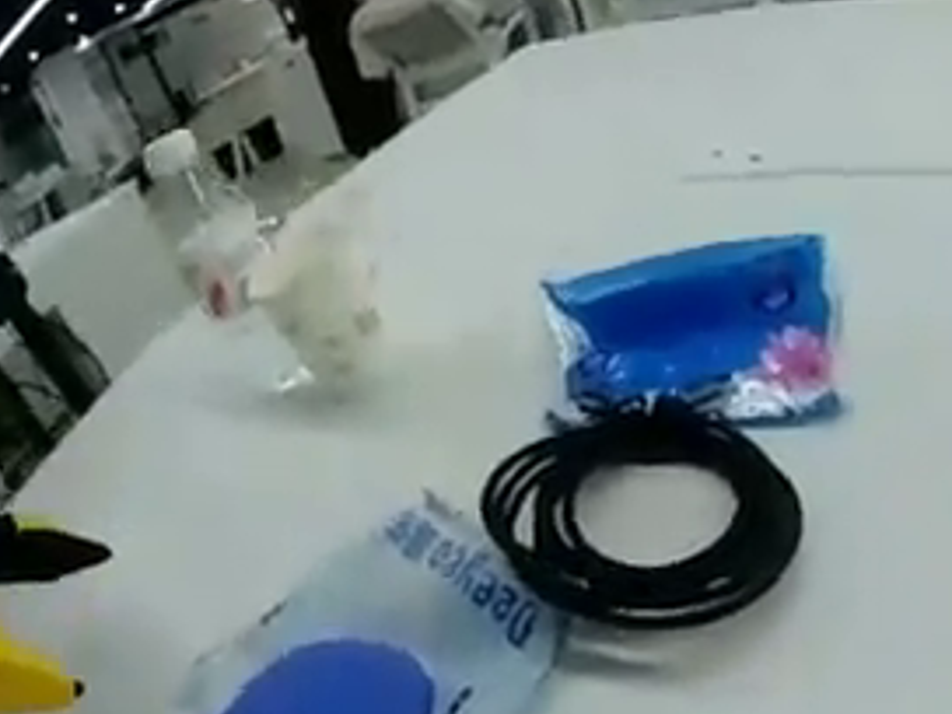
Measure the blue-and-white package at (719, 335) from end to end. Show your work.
Physical span: about 12.1 cm
Edges: (560, 350), (835, 325)
Apparent span = sqrt((835 - 560)^2 + (350 - 325)^2) = 276 px
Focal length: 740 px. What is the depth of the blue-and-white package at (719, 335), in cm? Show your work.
Distance from the camera = focal length * physical span / apparent span = 740 * 12.1 / 276 = 32.4 cm
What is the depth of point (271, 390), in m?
0.452
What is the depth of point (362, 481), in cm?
34.7
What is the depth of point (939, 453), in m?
0.252
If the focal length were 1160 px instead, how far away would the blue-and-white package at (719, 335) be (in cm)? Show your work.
Distance from the camera = focal length * physical span / apparent span = 1160 * 12.1 / 276 = 50.9 cm
